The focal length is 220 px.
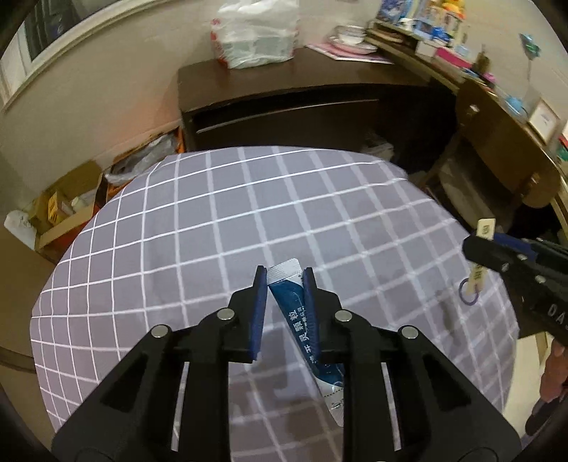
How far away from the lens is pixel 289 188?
213 mm

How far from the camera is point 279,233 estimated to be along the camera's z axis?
18.7cm

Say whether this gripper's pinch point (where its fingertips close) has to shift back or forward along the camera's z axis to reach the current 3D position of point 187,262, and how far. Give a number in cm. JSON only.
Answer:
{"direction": "forward", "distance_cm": 3.9}

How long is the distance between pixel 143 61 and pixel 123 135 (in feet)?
1.112

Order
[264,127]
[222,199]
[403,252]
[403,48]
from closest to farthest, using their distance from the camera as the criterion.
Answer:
[403,252], [222,199], [264,127], [403,48]

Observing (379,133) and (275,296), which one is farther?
(379,133)

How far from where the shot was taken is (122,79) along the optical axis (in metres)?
0.514

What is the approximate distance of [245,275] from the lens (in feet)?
0.547

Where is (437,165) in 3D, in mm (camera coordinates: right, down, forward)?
(556, -194, 643)

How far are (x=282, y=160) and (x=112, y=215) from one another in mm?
205

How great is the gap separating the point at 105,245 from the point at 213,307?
0.140 meters

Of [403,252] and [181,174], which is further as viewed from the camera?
[181,174]

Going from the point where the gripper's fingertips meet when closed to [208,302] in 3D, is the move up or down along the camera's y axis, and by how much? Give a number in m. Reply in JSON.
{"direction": "down", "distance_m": 0.030}

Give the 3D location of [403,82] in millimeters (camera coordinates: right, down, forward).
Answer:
(423, -488, 587)

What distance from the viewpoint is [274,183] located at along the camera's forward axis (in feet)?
0.706

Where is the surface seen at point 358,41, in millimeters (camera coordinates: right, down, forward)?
(318, -771, 676)

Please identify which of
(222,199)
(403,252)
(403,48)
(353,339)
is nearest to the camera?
(353,339)

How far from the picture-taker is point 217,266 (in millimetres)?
169

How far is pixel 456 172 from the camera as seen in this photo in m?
0.672

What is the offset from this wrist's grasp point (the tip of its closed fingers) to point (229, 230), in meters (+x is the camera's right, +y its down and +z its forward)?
(-0.049, -0.025, 0.057)

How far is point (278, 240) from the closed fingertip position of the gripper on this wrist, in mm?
56

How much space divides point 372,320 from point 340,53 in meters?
0.912

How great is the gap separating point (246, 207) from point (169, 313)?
117mm

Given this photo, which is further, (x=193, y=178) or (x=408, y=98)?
(x=408, y=98)

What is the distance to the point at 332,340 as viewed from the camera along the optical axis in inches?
2.58

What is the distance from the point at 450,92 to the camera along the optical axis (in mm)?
613

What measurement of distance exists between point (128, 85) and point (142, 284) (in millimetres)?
831
